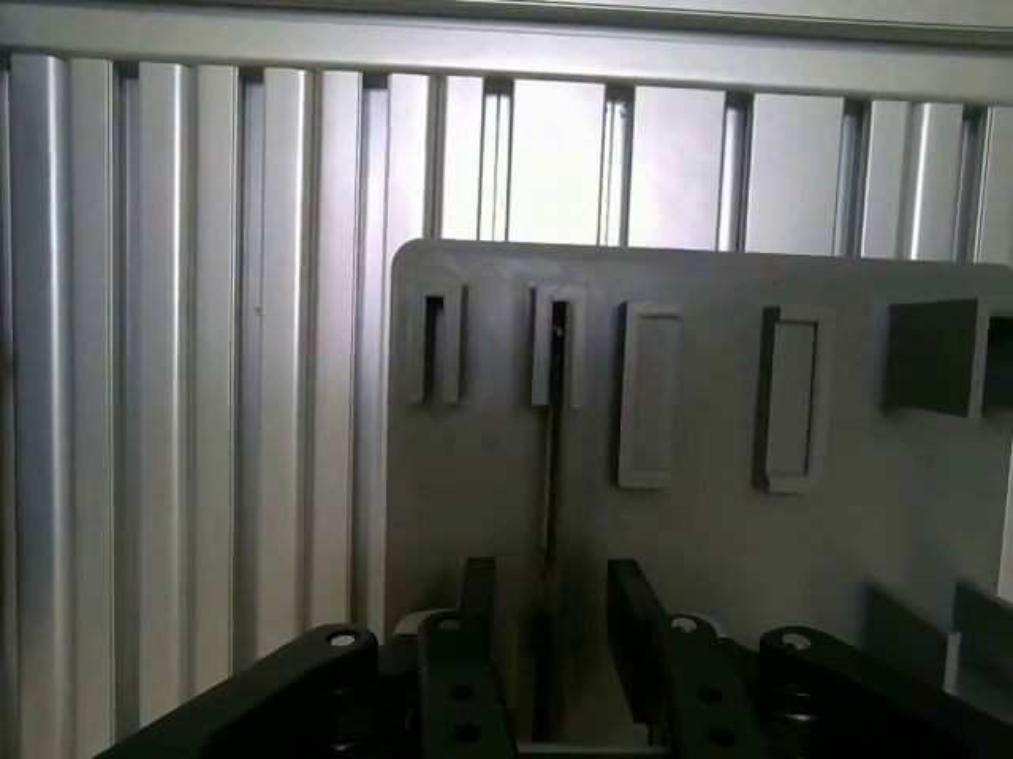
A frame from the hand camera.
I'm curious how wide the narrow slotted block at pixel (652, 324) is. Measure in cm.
1.7 centimeters
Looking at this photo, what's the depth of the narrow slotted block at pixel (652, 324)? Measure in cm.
19.2 centimeters
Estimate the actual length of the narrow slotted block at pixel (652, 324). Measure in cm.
5.7 centimeters
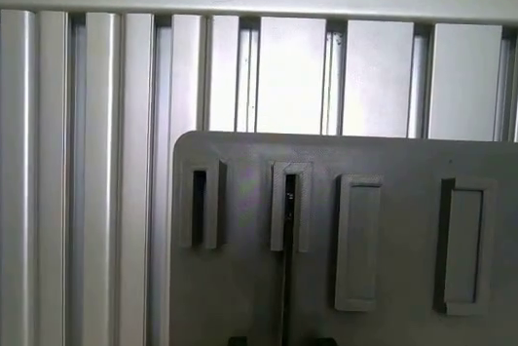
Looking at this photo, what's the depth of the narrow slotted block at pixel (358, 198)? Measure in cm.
16.2 centimeters
